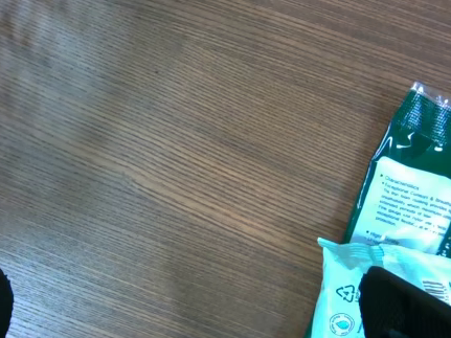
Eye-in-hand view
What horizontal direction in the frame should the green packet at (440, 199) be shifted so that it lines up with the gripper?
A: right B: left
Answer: B
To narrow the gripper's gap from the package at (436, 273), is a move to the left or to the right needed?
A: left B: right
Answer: B
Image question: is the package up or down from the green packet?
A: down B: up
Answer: A
